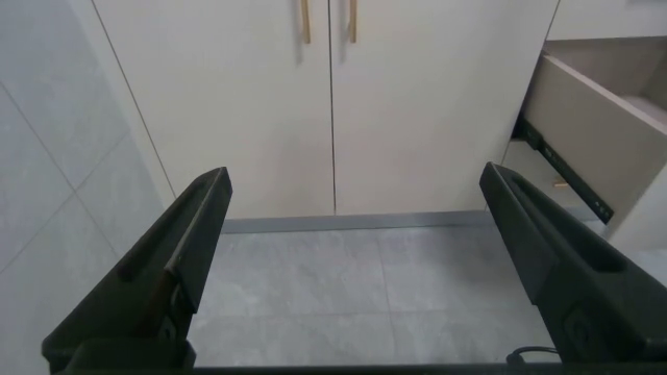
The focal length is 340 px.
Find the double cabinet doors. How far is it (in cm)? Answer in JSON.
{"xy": [328, 94], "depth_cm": 64.6}
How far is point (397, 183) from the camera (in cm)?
79.7
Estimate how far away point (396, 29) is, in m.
0.570
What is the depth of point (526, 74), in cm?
62.2
